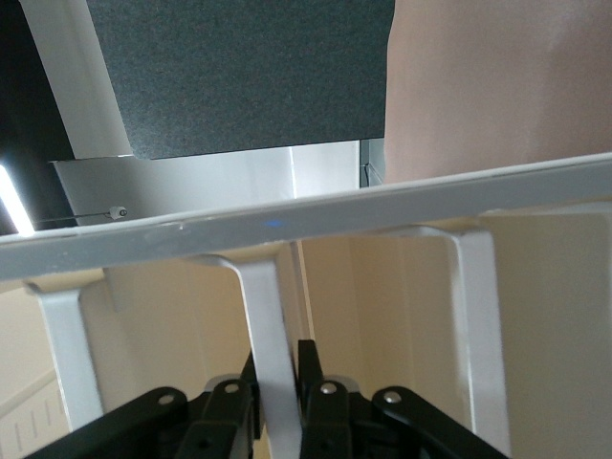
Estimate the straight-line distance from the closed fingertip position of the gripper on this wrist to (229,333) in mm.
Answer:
40

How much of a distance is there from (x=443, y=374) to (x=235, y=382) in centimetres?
9.0

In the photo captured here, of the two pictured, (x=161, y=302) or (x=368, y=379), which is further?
(x=368, y=379)

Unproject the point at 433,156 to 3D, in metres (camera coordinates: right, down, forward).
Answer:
(0.130, -0.080, 0.385)

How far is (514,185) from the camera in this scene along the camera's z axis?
11.0cm

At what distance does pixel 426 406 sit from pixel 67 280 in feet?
0.388

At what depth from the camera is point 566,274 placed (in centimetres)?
17.0

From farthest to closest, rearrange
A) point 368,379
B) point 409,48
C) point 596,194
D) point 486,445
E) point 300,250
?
point 409,48 → point 368,379 → point 300,250 → point 596,194 → point 486,445

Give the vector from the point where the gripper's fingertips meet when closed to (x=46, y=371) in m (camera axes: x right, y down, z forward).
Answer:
(-0.124, 0.008, 0.024)

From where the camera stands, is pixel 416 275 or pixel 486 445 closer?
pixel 486 445

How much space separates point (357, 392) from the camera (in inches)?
4.93

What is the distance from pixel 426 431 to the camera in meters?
0.096

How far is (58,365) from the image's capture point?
117 millimetres

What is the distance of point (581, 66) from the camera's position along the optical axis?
0.186 metres

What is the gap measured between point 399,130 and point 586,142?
1.033ft

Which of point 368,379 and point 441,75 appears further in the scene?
point 441,75

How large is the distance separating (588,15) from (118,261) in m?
0.235

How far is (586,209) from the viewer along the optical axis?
132 millimetres

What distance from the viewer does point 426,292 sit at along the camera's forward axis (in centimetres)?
16.7

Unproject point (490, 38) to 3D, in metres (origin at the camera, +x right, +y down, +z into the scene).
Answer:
(0.129, -0.139, 0.262)

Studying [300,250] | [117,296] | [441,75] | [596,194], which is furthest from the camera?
[441,75]

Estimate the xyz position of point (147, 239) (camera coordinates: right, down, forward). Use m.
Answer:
(-0.047, 0.002, 0.108)

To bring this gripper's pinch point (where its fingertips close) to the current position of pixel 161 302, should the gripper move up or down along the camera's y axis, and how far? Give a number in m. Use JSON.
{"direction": "up", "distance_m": 0.031}

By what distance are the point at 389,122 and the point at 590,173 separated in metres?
0.442

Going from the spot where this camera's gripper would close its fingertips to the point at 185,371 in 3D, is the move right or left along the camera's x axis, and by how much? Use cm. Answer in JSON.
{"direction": "left", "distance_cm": 4.8}

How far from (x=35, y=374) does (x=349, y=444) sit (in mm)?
173

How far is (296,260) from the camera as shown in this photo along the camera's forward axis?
15.8cm
